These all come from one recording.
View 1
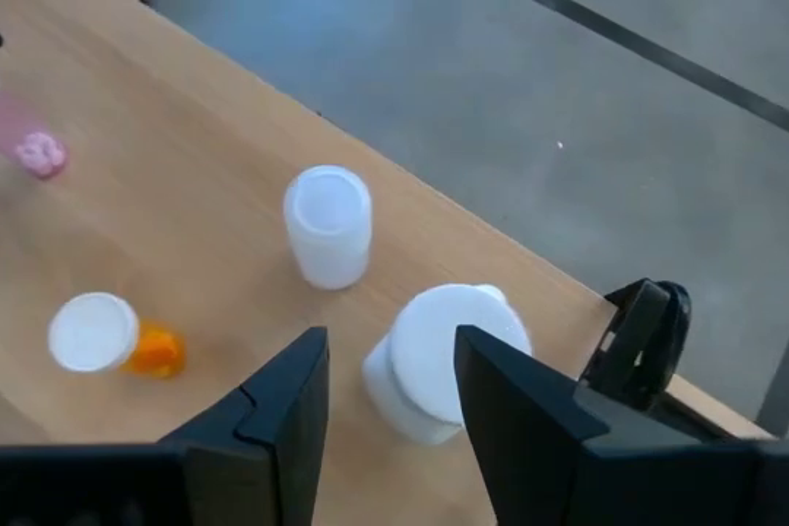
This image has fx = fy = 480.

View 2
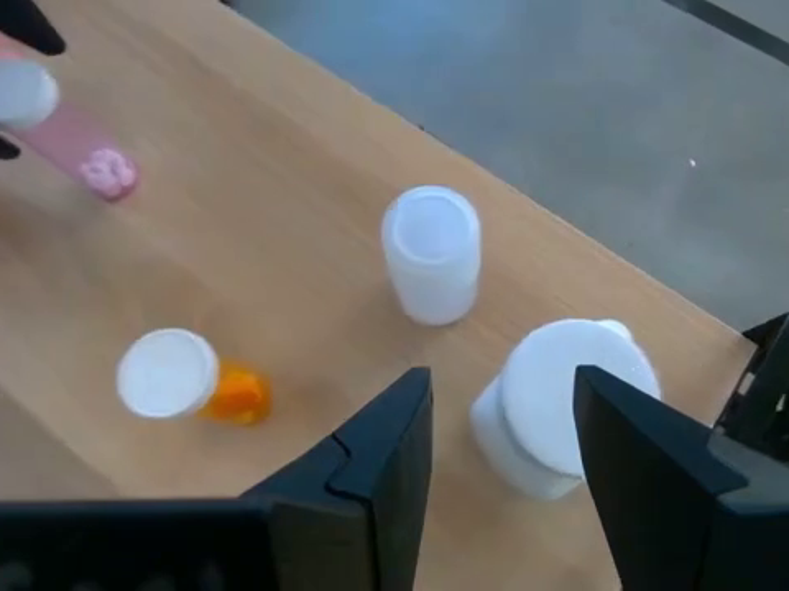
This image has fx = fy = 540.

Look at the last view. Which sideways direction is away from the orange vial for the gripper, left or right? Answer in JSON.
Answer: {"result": "right"}
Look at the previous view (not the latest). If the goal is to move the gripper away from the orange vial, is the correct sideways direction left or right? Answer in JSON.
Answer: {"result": "right"}
